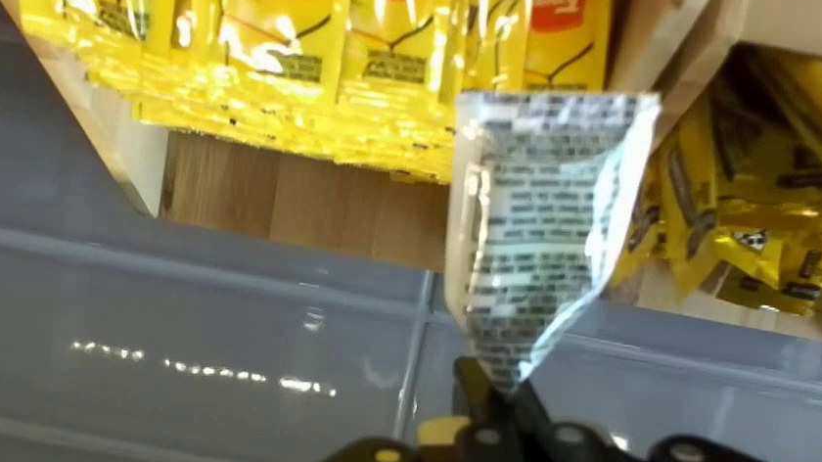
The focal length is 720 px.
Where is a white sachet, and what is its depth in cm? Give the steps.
Location: (544, 217)
Opposite edges: (446, 234), (623, 246)
Span in the image = sqrt((623 - 446)**2 + (246 - 234)**2) = 177 px
Physical span ~ 3.2 cm
Distance = focal length * physical span / span in the image = 720 * 3.2 / 177 = 13.0 cm
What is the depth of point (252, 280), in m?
0.379
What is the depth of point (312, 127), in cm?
23.0
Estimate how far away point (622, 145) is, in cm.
12.0
